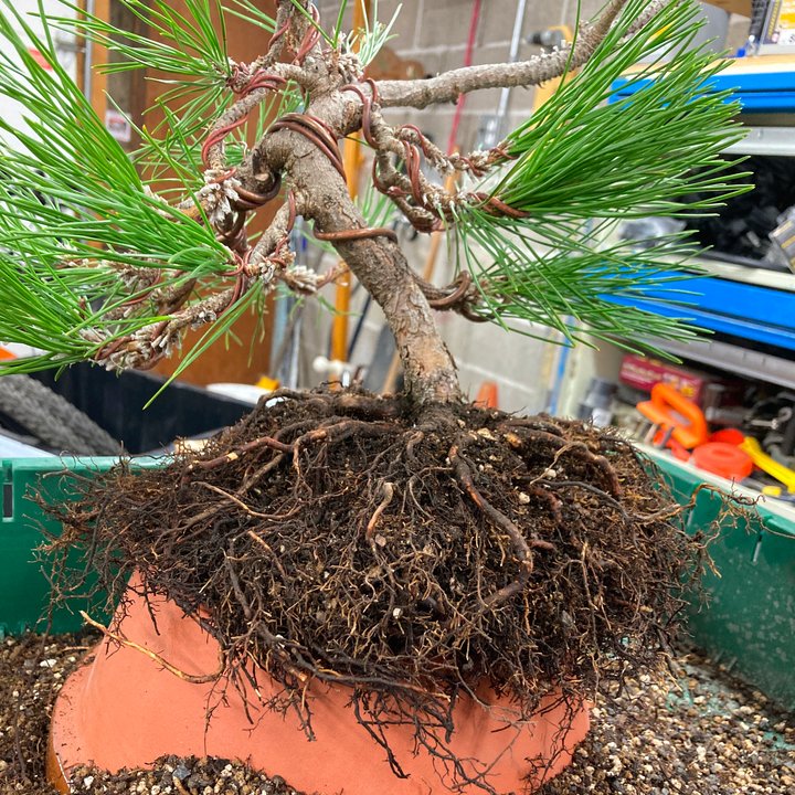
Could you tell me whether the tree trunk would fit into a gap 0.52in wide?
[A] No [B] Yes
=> A
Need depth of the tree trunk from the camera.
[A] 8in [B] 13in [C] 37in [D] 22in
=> D
